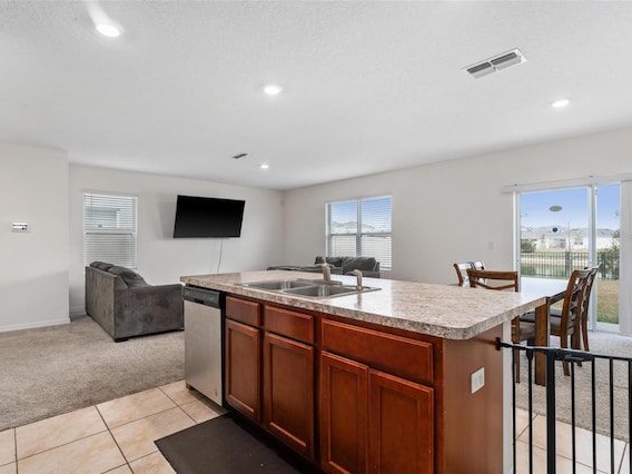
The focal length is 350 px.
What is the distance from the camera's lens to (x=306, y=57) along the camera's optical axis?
2.51 metres

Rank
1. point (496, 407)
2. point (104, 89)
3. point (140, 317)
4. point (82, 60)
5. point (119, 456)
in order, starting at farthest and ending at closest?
point (140, 317)
point (104, 89)
point (82, 60)
point (119, 456)
point (496, 407)

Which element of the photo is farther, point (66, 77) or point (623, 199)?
point (623, 199)

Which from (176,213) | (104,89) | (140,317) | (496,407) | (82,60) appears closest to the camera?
(496,407)

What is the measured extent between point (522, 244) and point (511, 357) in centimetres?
393

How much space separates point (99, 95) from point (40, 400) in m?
2.56

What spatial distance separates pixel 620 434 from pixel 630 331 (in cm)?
273

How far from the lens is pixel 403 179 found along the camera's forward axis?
646cm

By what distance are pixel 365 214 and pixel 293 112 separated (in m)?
3.98

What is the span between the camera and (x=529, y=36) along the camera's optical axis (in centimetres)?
233

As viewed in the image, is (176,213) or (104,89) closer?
(104,89)

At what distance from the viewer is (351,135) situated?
438cm

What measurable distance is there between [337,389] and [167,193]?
249 inches

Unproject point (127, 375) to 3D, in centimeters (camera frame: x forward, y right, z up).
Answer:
(311, -169, -124)

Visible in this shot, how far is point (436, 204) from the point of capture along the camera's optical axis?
236 inches

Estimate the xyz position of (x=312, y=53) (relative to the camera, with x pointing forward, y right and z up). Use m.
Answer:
(2.47, -0.03, 1.28)

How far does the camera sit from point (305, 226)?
8.47 metres

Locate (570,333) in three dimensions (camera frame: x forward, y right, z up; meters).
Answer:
(3.10, 2.18, -0.83)

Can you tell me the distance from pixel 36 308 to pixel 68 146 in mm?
2293

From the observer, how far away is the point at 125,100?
323cm

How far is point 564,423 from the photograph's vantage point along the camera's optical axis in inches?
92.5

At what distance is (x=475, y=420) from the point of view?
4.89 ft

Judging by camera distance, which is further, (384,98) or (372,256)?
(372,256)
